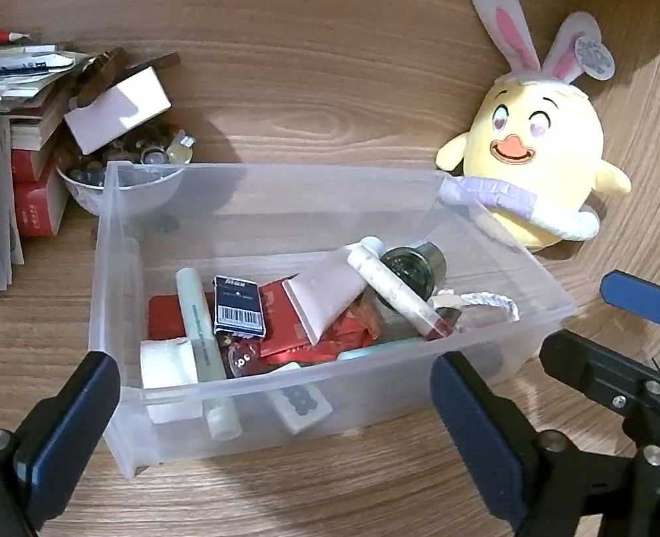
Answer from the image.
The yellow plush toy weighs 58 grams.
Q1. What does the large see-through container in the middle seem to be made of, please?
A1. It seems to be made of clear plastic.

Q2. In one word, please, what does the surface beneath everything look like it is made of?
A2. Wood

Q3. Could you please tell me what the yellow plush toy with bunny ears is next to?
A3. The clear bin

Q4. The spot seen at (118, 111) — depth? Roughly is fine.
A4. About 24 cm

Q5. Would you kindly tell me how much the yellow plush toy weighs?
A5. The yellow plush toy weighs 58 grams.

